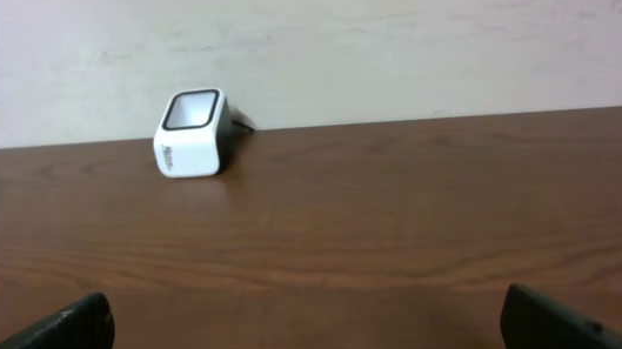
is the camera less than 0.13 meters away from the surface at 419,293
no
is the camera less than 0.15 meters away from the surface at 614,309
no
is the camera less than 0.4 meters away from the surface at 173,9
no
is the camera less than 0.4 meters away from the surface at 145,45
no
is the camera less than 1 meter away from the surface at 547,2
yes
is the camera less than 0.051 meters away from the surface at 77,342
no
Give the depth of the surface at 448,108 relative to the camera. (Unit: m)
approx. 0.571 meters
